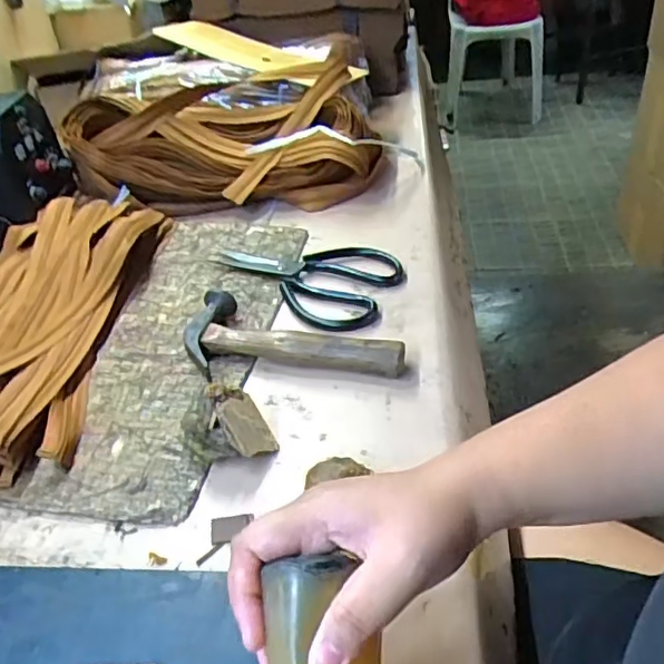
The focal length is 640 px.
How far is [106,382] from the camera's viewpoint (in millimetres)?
566

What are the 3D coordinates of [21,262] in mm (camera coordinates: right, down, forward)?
(-324, -73, 668)

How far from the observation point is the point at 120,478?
1.593 ft

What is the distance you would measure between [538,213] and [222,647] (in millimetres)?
2205

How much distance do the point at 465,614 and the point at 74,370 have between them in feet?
1.26

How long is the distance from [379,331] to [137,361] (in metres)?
0.22

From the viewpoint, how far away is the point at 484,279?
6.370 ft

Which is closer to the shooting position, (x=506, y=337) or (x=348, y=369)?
(x=348, y=369)

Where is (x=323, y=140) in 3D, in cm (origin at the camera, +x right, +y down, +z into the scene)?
(-1.0, -22.1, 73.8)

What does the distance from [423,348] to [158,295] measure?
0.927 ft

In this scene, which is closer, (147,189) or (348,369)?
(348,369)

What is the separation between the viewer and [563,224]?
2.24 metres

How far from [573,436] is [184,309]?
0.42 meters

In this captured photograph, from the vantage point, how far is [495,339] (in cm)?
168.8

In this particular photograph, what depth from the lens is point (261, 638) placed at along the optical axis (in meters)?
0.29

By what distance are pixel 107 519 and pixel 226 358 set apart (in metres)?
0.17

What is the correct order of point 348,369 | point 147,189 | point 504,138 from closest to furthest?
1. point 348,369
2. point 147,189
3. point 504,138

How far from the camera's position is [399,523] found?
292 mm

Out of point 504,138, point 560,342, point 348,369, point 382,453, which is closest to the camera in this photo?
point 382,453

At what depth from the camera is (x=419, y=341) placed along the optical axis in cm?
58.0

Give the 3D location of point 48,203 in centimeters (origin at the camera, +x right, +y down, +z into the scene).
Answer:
(-32.9, -14.9, 74.2)

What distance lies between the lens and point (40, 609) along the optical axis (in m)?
0.39

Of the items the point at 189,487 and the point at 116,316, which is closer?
the point at 189,487
